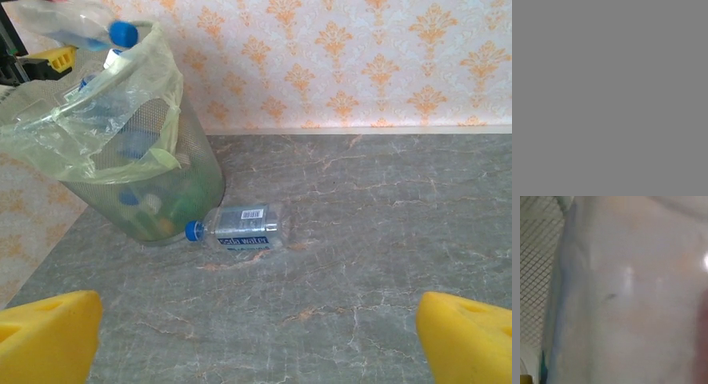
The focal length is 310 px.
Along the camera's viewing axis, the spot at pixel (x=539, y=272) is 18.1 cm out.
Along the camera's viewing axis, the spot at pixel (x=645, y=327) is 6.8 cm out.
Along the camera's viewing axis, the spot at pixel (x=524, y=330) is 20.0 cm out.
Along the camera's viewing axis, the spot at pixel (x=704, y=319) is 6.9 cm out.
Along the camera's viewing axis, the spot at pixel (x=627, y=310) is 6.7 cm out.
